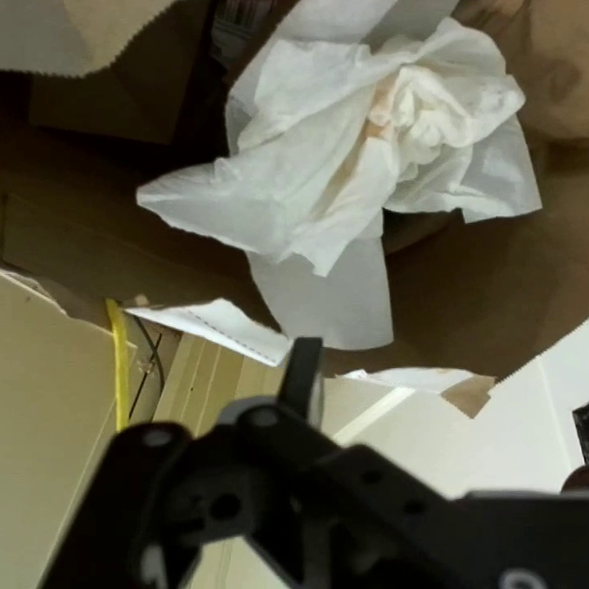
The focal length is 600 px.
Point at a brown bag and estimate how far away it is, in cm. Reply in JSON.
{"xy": [577, 270], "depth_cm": 35.2}
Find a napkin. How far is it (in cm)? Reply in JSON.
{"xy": [365, 164], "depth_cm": 24.3}
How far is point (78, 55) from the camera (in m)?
0.168
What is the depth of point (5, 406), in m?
1.189
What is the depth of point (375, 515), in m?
0.083
